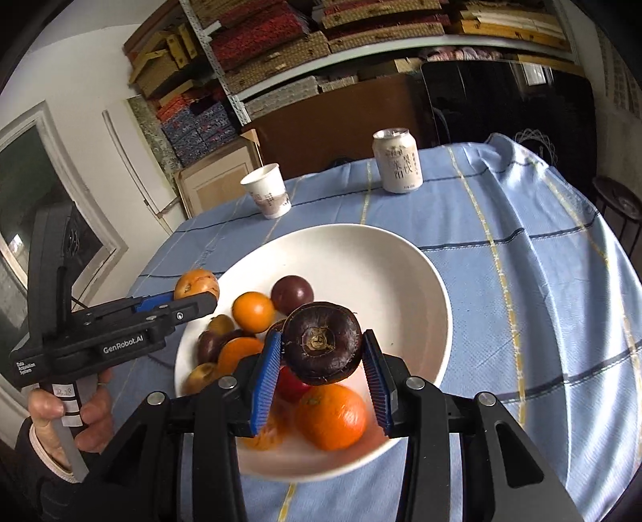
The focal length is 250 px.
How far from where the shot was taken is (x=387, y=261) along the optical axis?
0.232 metres

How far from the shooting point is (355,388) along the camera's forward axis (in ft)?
0.552

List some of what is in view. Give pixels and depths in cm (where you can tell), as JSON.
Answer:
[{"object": "dark purple fruit", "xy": [323, 345], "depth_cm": 11.4}, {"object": "dark stool", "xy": [618, 200]}, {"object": "plate", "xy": [361, 249], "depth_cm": 25.6}]

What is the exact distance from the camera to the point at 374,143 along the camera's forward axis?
0.320 meters

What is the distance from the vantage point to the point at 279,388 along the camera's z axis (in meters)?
0.162

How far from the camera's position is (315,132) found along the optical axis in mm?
1056

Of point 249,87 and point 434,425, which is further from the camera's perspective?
point 249,87

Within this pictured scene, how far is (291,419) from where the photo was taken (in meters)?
0.154

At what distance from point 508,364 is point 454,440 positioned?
0.070 metres

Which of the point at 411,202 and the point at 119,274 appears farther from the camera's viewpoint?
the point at 119,274

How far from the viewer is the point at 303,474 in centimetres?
11.0

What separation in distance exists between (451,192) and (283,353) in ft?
1.058

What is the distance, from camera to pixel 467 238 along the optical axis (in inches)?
9.46

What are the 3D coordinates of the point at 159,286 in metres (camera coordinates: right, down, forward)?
(-0.332, 0.025, 0.422)

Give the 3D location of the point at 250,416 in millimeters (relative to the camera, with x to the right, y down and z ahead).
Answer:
(-22, 44, 66)

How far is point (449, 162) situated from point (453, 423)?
42.5 centimetres

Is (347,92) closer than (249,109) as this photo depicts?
Yes

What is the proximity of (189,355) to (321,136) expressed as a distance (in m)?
1.134
